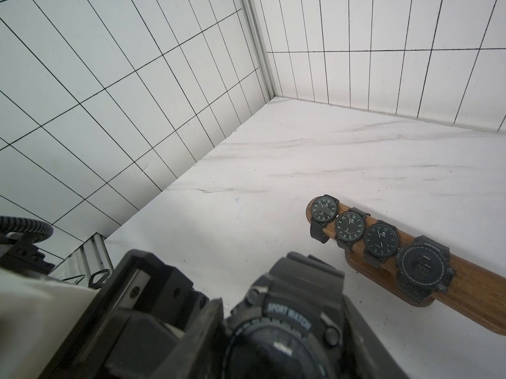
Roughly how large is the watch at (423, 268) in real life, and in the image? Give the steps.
Physical span ≈ 6.4 cm
Endpoints: (409, 296), (437, 242)
Span in pixels = √((437 − 409)² + (296 − 242)²) = 61 px
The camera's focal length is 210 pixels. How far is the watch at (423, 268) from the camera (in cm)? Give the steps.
Depth = focal length × physical span ÷ span in pixels = 210 × 6.4 ÷ 61 = 22.0 cm
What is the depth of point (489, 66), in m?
0.39
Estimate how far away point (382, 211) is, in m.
0.39
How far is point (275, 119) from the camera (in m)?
0.71
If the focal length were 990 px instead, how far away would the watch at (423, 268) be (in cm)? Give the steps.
Depth = focal length × physical span ÷ span in pixels = 990 × 6.4 ÷ 61 = 103.9 cm
